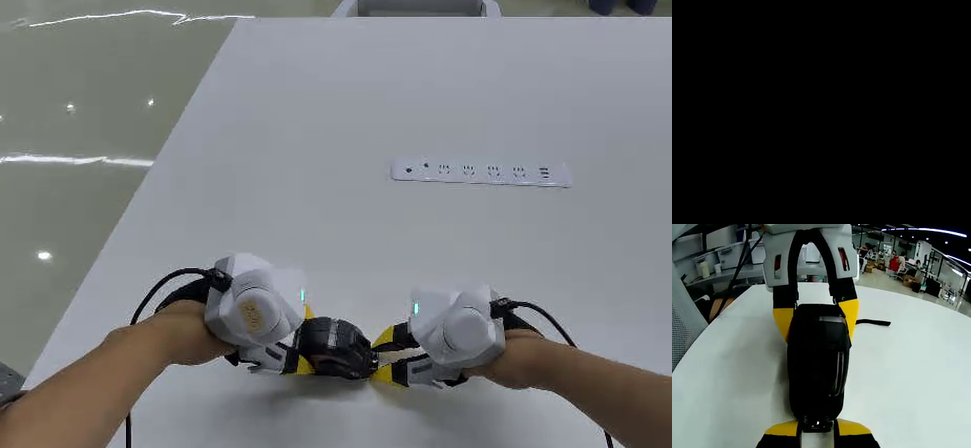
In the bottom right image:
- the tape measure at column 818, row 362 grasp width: 4 cm
